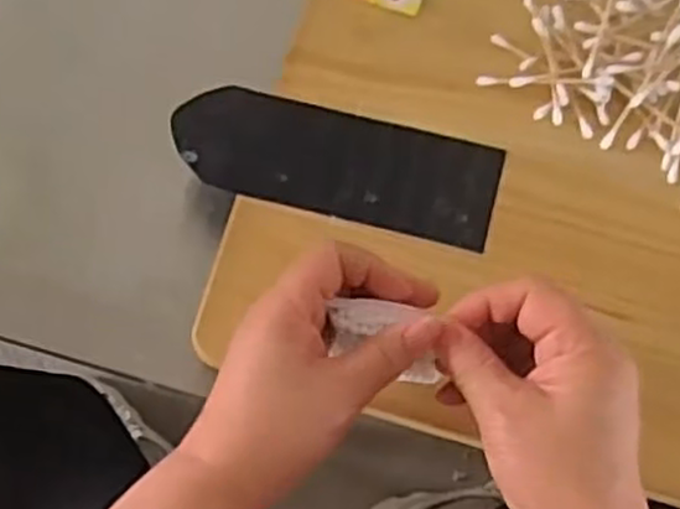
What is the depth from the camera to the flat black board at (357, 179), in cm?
48.9
